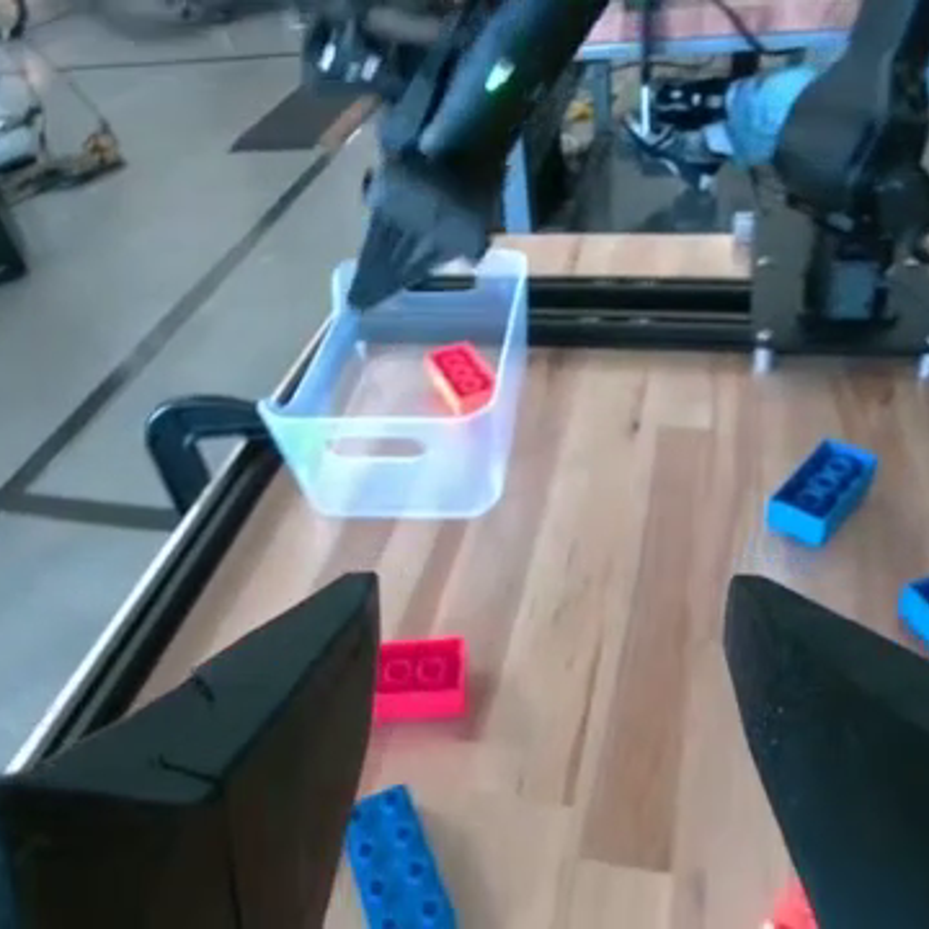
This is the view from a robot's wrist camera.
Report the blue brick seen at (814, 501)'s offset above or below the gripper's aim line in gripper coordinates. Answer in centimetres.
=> down 11.4
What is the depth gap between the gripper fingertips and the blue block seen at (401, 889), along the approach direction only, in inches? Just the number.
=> 5.9
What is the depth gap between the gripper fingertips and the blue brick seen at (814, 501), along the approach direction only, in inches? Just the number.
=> 12.7
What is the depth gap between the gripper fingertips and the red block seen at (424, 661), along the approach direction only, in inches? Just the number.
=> 9.7
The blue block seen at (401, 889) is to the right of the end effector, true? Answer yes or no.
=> No
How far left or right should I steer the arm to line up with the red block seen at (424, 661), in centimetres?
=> left 4.3
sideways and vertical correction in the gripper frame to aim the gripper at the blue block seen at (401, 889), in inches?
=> left 1.8 / down 8.1
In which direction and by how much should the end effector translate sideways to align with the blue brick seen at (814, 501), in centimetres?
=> right 16.3
